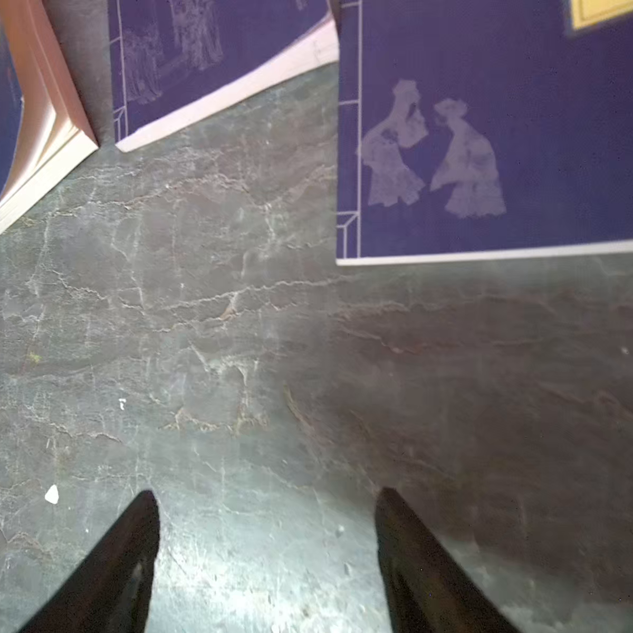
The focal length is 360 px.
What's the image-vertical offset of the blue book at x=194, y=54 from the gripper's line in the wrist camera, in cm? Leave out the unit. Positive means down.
-11.9

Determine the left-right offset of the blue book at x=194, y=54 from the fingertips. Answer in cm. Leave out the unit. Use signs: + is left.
4.0

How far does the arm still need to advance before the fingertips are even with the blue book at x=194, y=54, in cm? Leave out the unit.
16.8

